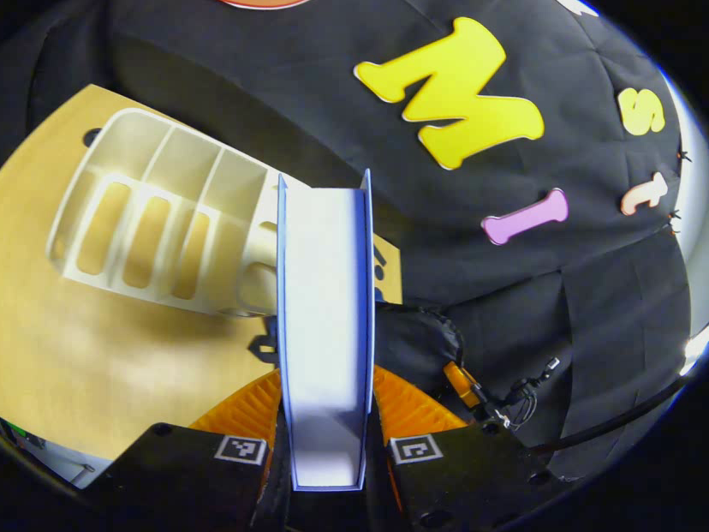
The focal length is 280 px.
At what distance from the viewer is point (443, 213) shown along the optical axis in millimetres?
701

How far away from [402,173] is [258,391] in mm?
580

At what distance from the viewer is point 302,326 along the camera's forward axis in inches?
4.37

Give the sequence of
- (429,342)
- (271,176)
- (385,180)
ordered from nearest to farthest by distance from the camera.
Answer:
(271,176), (429,342), (385,180)

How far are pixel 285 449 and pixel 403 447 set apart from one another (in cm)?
4.4

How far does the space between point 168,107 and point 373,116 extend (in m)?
0.409

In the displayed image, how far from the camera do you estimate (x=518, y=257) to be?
874 mm

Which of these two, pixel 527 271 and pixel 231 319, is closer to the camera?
pixel 231 319

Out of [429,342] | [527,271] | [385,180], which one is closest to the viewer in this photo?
[429,342]

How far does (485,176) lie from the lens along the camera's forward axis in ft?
1.852

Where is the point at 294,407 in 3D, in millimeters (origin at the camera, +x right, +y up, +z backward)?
(-26, -74, -107)

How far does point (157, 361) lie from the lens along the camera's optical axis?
0.298 metres

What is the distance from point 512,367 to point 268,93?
125.2 centimetres

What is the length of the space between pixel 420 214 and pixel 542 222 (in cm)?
40.0

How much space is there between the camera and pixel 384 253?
0.877 metres

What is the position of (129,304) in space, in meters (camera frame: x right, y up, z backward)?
(-0.324, -0.069, -0.292)

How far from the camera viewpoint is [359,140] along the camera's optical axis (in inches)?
19.12

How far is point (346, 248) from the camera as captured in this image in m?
0.116

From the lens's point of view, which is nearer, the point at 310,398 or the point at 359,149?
the point at 310,398

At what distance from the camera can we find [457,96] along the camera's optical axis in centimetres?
37.5

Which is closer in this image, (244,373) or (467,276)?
(244,373)

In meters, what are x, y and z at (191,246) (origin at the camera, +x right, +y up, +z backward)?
(-0.269, 0.035, -0.390)

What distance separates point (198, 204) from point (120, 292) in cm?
20.5
